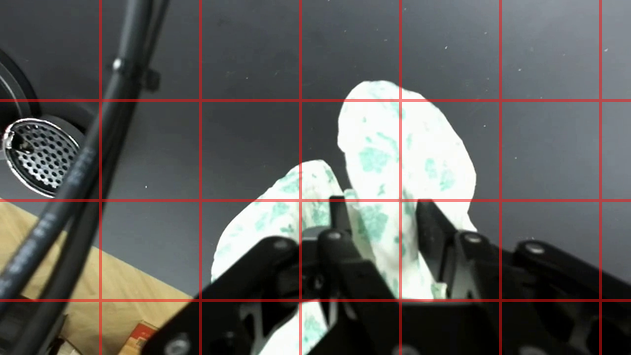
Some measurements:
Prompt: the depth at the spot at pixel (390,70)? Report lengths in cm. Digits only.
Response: 33.5

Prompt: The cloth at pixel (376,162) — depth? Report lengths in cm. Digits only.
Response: 16.5

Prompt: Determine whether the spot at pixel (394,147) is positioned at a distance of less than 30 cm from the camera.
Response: yes

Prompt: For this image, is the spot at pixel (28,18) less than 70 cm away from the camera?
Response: yes

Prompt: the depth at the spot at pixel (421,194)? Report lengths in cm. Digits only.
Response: 17.1

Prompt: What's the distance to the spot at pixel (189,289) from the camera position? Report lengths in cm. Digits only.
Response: 49.8

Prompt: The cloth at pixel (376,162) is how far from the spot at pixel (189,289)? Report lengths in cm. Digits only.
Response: 42.1

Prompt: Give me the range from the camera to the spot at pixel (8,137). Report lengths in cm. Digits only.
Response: 37.9

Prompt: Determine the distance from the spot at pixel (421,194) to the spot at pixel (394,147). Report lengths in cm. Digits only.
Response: 2.6

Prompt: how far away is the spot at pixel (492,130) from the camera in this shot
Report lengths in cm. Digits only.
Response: 35.4

